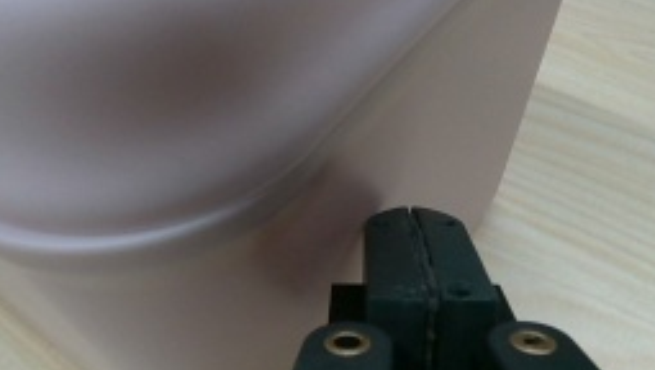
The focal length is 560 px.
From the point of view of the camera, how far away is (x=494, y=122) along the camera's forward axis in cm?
16.3

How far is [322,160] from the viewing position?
0.267ft

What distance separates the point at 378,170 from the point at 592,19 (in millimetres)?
266

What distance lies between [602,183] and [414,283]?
0.586 feet

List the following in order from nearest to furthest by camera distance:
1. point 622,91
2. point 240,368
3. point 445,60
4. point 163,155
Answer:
1. point 163,155
2. point 445,60
3. point 240,368
4. point 622,91

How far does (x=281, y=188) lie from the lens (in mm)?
78

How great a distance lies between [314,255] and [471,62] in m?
0.048

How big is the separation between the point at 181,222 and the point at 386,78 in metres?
0.035

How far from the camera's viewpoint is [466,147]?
0.151 meters

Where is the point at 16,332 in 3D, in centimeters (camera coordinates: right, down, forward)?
(-10.4, 5.0, 18.9)

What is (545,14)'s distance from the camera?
14.8 centimetres

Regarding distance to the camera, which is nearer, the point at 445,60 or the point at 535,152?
the point at 445,60

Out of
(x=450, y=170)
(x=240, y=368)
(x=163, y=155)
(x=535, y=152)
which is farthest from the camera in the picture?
(x=535, y=152)

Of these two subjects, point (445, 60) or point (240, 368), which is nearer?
point (445, 60)

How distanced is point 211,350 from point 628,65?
0.871ft

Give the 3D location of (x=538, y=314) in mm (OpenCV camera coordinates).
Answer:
(73, 45, 188)

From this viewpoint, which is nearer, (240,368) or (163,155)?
(163,155)

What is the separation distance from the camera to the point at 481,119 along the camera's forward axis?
148 millimetres

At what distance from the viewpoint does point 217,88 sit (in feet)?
0.222

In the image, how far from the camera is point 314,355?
0.069 m

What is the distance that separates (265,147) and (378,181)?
1.32 inches

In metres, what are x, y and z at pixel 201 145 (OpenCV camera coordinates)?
(-0.015, -0.005, 0.070)

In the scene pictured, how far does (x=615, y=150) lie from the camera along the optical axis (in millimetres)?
240
